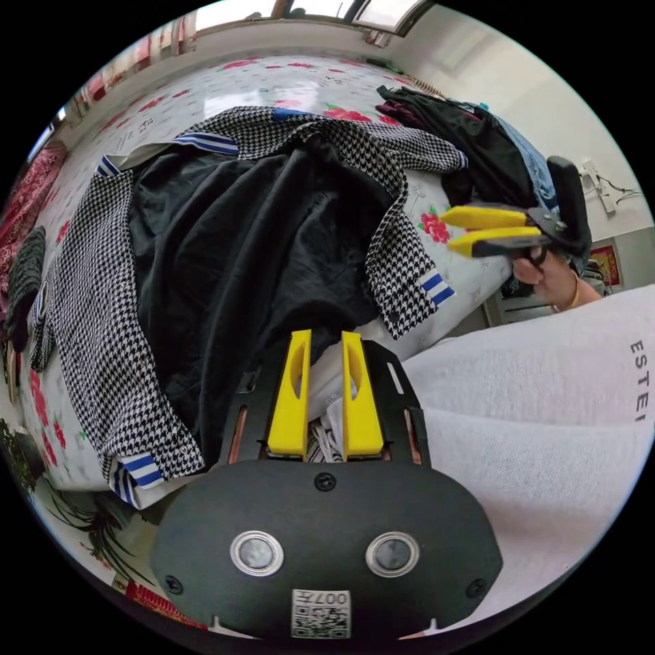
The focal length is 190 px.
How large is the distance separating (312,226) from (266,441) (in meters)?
0.268

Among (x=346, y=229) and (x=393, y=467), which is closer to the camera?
(x=393, y=467)

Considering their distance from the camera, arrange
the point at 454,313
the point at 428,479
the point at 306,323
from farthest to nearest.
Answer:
the point at 454,313 > the point at 306,323 > the point at 428,479

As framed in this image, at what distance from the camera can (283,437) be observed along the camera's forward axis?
6.3 centimetres

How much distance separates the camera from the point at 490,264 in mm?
392

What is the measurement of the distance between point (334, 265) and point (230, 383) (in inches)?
8.29

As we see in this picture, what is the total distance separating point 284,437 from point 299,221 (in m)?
0.279

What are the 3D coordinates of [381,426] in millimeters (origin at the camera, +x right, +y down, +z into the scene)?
(19, 37, 69)

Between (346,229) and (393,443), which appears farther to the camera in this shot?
(346,229)

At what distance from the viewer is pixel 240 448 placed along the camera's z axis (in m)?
0.058

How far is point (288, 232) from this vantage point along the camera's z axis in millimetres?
246

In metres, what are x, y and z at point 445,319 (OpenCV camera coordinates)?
(0.220, -0.025, 0.337)

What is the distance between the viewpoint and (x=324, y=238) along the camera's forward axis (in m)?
0.257

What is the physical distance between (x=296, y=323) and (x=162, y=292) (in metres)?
0.195

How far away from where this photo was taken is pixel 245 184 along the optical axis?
0.217 m

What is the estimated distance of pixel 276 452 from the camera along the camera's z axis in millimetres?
60

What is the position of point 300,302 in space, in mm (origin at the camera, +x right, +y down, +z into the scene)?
(-40, -37, 235)

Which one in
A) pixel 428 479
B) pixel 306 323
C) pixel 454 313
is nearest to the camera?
pixel 428 479

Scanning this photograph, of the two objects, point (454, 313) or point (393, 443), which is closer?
point (393, 443)

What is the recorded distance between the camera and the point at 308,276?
243 millimetres

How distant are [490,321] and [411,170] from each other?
1.269 metres

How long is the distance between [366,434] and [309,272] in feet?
0.713

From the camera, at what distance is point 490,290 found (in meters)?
0.395
